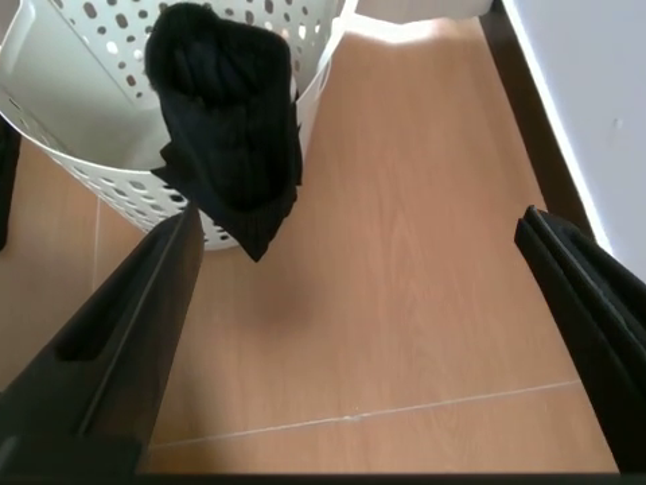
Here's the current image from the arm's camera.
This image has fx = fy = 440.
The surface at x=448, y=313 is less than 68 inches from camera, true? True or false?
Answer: True.
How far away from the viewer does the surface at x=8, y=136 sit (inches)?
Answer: Approx. 30.8 inches.
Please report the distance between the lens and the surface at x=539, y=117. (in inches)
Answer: Approx. 31.2 inches.
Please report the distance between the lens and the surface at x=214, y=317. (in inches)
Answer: Approx. 27.0 inches.
